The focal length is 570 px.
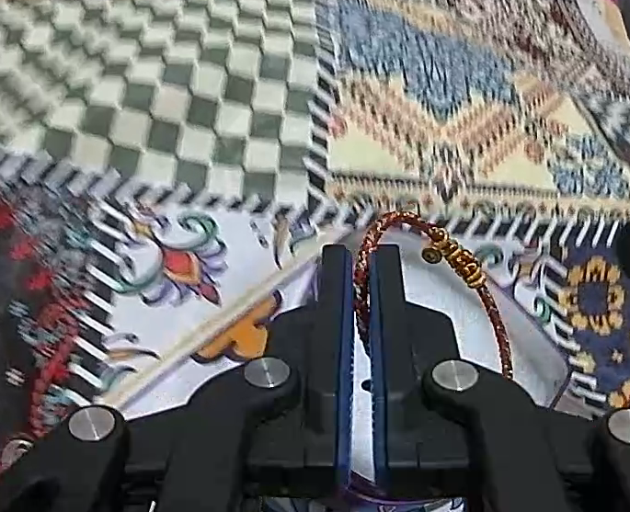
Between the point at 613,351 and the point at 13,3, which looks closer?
the point at 613,351

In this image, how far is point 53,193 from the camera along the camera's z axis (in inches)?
8.17

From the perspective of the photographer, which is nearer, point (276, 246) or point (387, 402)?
point (387, 402)

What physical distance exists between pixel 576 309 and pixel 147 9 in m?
0.262

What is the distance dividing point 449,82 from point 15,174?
0.214 m

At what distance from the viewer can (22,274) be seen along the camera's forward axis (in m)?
0.196

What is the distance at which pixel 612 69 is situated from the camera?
526 millimetres

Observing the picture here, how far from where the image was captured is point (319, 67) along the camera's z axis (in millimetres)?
257

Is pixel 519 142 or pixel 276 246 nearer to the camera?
pixel 276 246

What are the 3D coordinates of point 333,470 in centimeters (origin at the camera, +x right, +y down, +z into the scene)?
(0.2, 3.2, 8.0)

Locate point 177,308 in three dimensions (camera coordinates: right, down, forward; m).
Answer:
(-0.049, 0.020, 0.197)

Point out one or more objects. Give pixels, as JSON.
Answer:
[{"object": "clear plastic tray", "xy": [533, 360]}, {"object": "red braided cord bracelet", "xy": [492, 301]}]

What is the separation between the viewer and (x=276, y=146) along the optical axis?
0.245m

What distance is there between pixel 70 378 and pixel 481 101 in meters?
0.231

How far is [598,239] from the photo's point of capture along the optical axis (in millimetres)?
258

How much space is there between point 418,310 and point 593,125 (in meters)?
0.265

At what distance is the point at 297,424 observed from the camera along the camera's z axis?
0.086m

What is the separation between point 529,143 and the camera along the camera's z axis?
0.273m
